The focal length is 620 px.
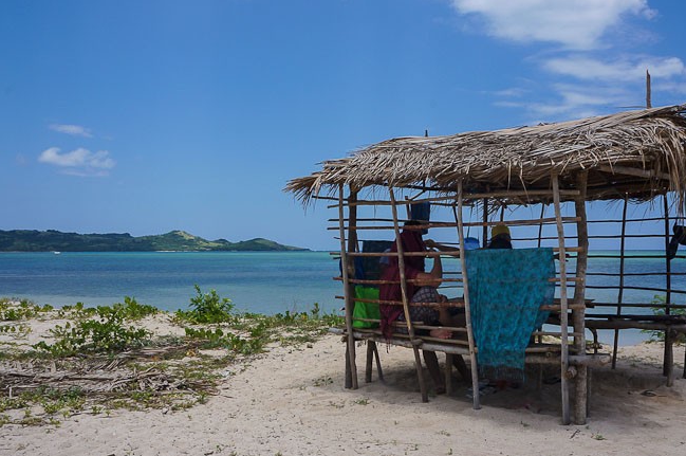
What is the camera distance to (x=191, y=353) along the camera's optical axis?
8.71 m

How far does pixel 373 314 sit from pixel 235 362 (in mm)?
2612

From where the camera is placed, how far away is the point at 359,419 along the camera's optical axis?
568 centimetres

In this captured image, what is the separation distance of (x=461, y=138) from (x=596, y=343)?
2.57m

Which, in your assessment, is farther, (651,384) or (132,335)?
(132,335)

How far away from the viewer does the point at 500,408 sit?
5.86 m

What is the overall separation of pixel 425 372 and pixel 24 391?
173 inches

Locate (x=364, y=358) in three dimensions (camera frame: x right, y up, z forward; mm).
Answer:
(291, -1795, 8519)

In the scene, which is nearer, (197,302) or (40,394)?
(40,394)

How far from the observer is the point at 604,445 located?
485 cm

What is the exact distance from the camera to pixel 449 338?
19.9ft

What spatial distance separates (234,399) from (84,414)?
57.8 inches

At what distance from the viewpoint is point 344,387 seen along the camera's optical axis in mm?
6930

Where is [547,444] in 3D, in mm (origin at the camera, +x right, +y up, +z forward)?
(1611, -1712, 4872)

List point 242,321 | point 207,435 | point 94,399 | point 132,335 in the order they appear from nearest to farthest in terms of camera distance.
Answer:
1. point 207,435
2. point 94,399
3. point 132,335
4. point 242,321

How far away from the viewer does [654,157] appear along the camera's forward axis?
17.1 ft

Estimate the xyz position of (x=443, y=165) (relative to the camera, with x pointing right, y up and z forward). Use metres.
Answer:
(0.91, 0.56, 5.62)

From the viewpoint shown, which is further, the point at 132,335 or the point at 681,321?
the point at 132,335

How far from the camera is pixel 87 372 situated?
24.1ft

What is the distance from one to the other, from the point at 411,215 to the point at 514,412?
2273 millimetres

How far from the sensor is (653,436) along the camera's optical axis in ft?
16.7

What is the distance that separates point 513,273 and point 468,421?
1.38m

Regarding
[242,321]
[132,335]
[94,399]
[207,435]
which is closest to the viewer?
[207,435]
